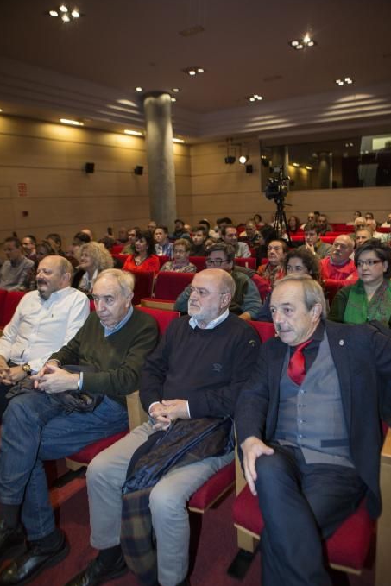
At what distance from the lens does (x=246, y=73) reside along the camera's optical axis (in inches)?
327

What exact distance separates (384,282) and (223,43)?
5.70 metres

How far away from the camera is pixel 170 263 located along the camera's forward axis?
195 inches

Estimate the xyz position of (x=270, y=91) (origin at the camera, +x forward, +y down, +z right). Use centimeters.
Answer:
(975, -482, 179)

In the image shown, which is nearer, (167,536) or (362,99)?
(167,536)

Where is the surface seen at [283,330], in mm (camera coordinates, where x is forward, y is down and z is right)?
(1662, 154, 358)

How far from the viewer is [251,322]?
2334 mm

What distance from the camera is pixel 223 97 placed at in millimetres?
10082

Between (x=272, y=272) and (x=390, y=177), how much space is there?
8915 mm

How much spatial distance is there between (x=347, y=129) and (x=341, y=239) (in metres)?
8.74

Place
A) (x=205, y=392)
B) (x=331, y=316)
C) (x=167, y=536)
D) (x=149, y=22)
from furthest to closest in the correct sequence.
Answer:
1. (x=149, y=22)
2. (x=331, y=316)
3. (x=205, y=392)
4. (x=167, y=536)

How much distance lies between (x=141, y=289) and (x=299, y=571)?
10.4 feet

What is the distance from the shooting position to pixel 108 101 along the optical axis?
29.4ft

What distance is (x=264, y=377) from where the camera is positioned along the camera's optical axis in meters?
1.73

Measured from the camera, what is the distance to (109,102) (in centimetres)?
898

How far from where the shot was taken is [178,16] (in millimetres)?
5634

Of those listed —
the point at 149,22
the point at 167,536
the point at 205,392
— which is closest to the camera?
the point at 167,536

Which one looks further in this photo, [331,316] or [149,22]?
[149,22]

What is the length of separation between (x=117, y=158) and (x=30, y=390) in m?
9.86

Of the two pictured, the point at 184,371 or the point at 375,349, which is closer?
the point at 375,349

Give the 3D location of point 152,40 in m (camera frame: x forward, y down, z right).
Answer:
(6.43, -3.96, -0.68)

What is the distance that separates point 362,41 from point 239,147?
6133 millimetres

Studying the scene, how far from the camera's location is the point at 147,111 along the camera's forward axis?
30.3ft
